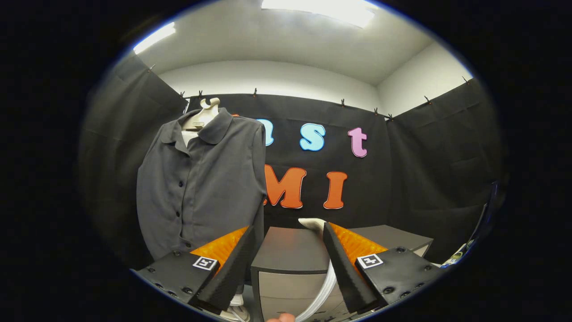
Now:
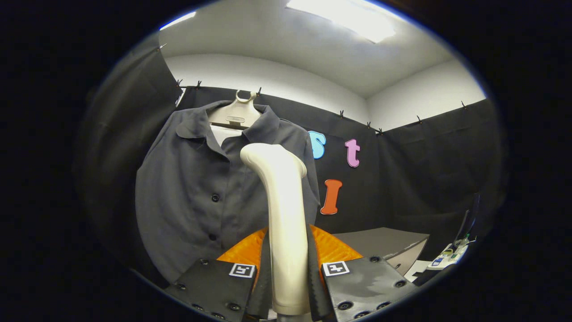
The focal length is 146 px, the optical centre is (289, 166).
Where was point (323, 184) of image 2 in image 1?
[324, 177]
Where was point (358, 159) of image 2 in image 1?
[365, 149]
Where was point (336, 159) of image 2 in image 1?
[339, 150]
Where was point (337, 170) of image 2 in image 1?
[340, 161]
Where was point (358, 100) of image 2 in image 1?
[367, 88]
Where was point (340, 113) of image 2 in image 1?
[341, 102]
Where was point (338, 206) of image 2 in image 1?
[344, 200]
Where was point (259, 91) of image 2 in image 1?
[255, 92]
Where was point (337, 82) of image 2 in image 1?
[341, 73]
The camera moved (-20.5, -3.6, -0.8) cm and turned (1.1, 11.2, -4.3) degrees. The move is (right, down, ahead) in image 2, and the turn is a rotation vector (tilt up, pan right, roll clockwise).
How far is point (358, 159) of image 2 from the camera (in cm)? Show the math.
In image 1: (365, 149)
Lens distortion: too large to triangulate
Estimated depth ≈ 123.0 cm
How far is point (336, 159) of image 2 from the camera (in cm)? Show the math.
In image 1: (339, 150)
Lens distortion: small
Corrected for the turn = (339, 150) rotated by (-1.1, -11.2, 4.3) degrees = (310, 156)
Shift in x = 310 - 336 = -26 px
Pixels from centre = 310 - 289 = 21 px
Depth = (focal length · move right - pixels from centre · move ahead) / shift = (146 · (-20.5) - 21 · (-0.8)) / (-26) = (-2993 - (-16.8)) / (-26) = -2976.2 / (-26) = 114.5 cm
